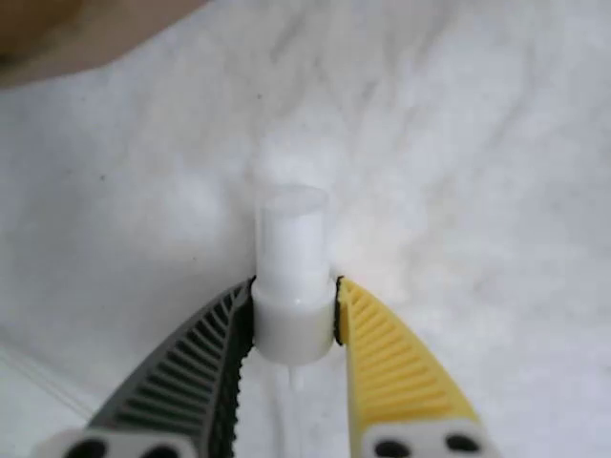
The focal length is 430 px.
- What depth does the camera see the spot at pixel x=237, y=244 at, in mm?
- 118 mm
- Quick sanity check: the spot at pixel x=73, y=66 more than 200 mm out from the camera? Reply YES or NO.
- NO
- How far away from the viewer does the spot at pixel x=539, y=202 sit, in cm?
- 11.4 cm
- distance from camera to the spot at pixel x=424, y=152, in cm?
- 10.8 cm
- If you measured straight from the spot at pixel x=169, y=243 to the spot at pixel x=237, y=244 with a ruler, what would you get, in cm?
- 1.8 cm
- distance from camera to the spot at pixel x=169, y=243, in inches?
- 4.6 in
